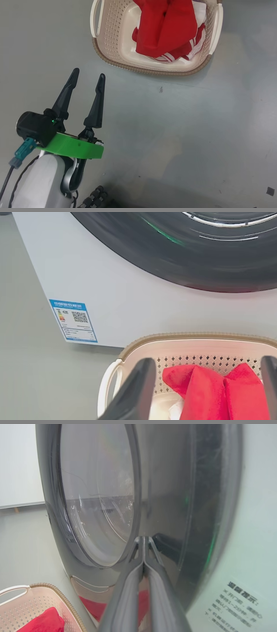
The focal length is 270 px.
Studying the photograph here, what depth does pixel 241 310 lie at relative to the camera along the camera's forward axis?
433 mm

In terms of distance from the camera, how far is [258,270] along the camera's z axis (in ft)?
1.107

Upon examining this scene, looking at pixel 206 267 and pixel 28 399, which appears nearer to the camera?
pixel 206 267

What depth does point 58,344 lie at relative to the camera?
0.583 metres

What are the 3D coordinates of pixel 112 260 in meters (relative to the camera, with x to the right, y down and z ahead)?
(-0.035, -0.081, 0.422)

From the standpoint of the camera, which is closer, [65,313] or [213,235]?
[213,235]

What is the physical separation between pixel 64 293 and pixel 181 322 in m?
0.201

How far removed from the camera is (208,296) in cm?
42.6

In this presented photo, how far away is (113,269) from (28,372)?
252mm

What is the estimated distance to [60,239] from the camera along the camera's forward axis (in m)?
0.416

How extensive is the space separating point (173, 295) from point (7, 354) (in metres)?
0.335

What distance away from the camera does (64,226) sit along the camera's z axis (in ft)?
1.309

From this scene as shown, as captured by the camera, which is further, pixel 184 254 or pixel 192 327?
pixel 192 327

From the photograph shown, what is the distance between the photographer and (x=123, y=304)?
0.480 metres

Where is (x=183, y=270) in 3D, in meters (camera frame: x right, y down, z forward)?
(0.060, -0.060, 0.361)

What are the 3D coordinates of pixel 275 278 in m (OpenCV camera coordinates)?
(0.182, -0.053, 0.336)

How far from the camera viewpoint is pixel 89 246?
0.414m

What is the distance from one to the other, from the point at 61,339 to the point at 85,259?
0.724 feet

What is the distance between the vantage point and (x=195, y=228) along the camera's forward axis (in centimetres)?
34.0

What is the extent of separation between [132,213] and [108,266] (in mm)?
110

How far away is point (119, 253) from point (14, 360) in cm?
31.1
